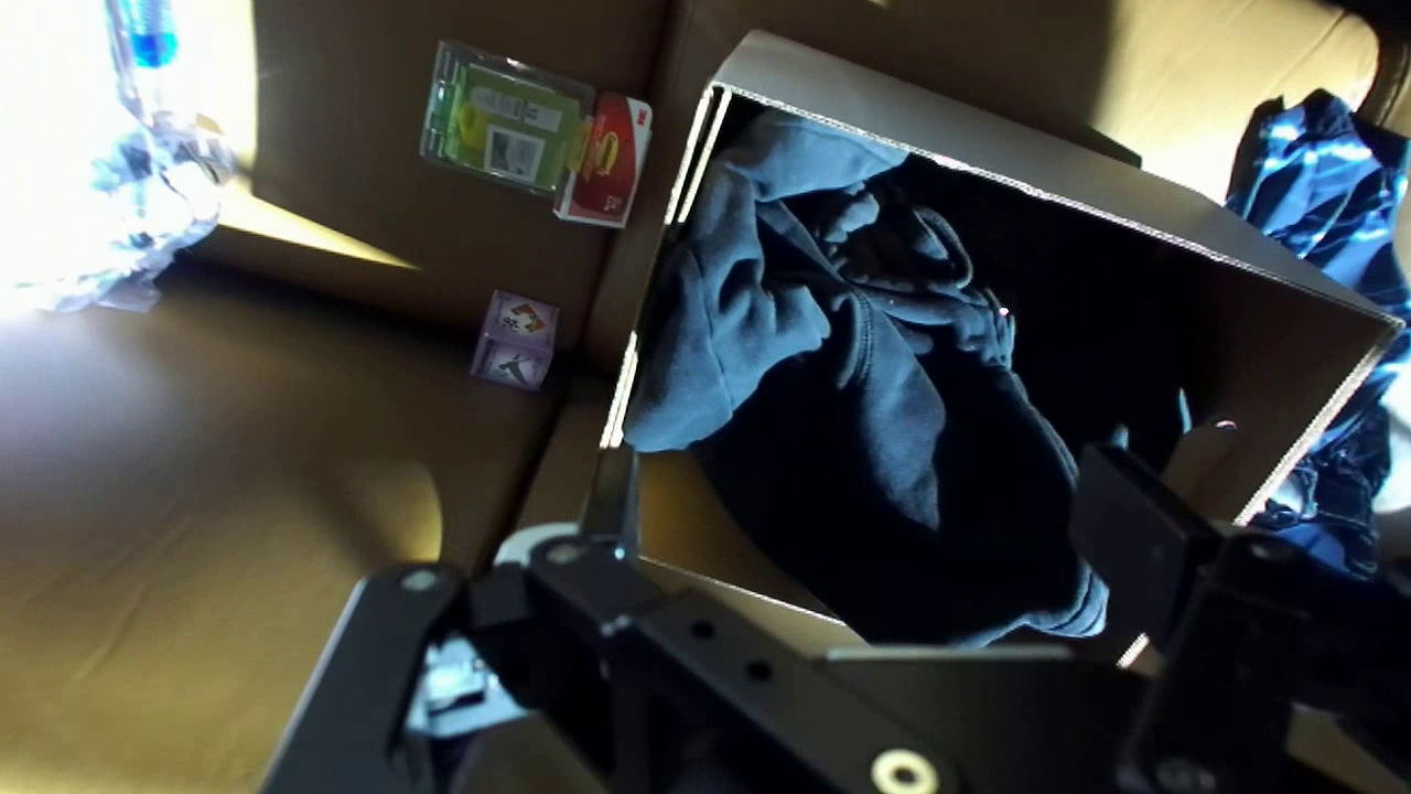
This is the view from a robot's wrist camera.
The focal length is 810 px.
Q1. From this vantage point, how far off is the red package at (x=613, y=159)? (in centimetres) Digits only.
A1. 69.8

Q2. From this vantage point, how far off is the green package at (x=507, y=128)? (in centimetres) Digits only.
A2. 66.4

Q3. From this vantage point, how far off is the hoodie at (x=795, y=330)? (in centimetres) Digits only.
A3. 45.9

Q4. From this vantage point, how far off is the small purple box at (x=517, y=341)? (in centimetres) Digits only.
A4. 73.3

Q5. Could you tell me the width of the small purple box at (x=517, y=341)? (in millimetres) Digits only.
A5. 66

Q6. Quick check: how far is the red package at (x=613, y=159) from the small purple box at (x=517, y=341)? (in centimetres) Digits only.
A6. 18.3

